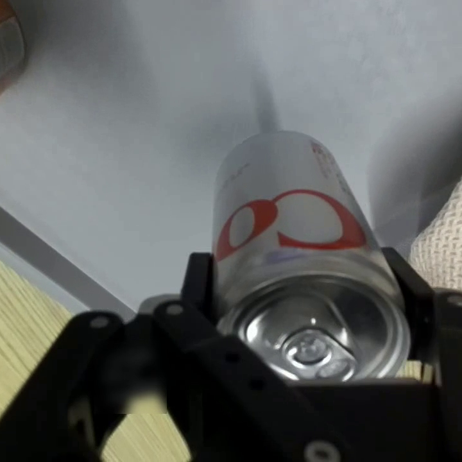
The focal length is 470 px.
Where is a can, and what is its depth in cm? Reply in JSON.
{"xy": [310, 299], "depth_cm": 12.9}
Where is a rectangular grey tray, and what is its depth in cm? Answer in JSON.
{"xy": [70, 181], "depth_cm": 26.9}
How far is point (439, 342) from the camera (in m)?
0.096
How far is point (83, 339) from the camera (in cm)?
10.7
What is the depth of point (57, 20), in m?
0.220
